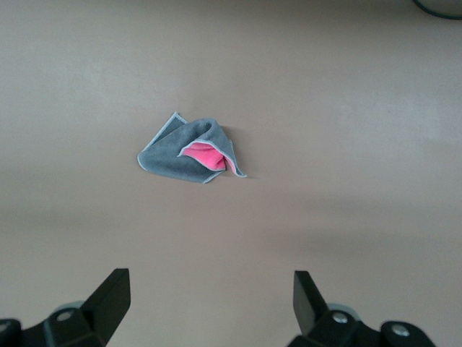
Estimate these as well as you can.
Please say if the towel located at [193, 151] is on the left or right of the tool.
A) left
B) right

A) left

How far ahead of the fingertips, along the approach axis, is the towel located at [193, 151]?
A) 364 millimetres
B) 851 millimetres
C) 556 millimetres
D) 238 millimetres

A) 364 millimetres

